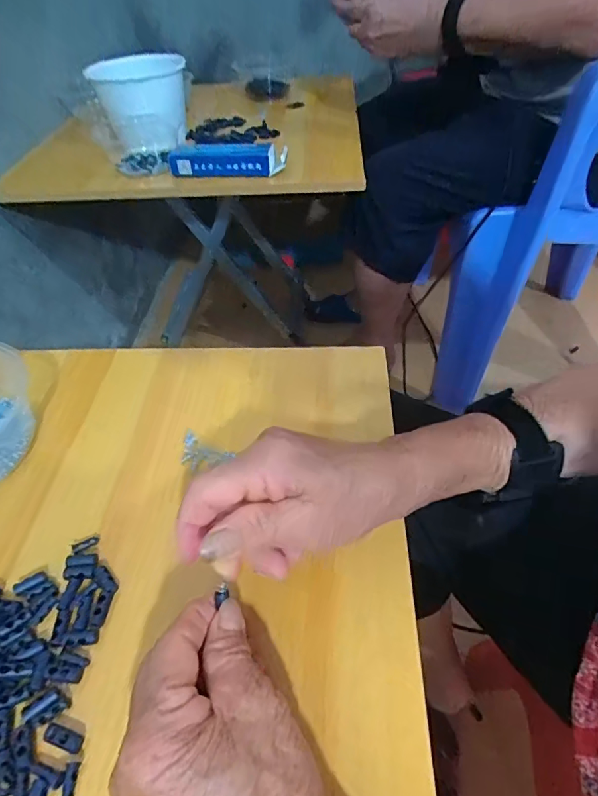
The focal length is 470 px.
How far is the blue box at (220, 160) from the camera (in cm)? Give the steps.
Opposite edges: (167, 160), (286, 160)
Physical span: about 17.3 cm
Span in the image = 286 - 167 = 119 px
Distance = focal length * physical span / span in the image = 470 * 17.3 / 119 = 68.3 cm
